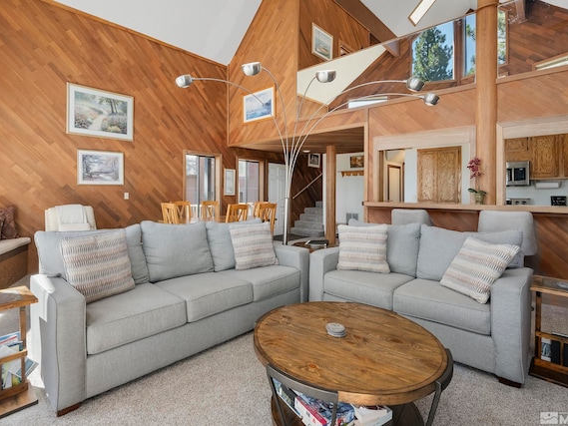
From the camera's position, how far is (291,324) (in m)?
1.83

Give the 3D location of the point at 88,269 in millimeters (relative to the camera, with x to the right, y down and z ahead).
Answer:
(-1297, 377, 2079)

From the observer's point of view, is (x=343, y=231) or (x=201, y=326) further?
(x=343, y=231)

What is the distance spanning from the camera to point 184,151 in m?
6.54

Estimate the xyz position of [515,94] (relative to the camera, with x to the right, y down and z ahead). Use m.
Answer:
(2.73, -1.41, 3.93)

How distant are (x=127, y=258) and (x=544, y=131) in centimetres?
457

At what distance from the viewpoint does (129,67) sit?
565 centimetres

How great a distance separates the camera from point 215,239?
10.0ft

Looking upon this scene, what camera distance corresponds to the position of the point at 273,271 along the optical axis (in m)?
2.93

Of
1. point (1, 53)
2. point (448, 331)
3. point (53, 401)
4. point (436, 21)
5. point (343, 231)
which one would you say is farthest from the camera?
point (436, 21)

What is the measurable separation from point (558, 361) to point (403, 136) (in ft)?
11.0

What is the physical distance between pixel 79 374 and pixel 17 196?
4.07 m

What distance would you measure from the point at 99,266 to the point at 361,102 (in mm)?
4731

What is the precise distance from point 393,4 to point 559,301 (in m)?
6.19

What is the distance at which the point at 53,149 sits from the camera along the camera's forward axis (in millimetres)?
4816

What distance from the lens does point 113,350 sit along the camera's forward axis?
6.06ft

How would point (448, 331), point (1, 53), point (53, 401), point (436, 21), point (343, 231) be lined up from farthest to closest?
point (436, 21) > point (1, 53) > point (343, 231) > point (448, 331) > point (53, 401)

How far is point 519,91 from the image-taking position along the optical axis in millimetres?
3904

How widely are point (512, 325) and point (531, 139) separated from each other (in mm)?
5265

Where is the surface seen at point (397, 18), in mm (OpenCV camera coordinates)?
(2543, -4370, 7351)

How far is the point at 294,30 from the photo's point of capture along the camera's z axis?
6.08 m

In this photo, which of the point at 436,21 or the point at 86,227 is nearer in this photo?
the point at 86,227

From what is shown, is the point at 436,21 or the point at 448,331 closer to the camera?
the point at 448,331
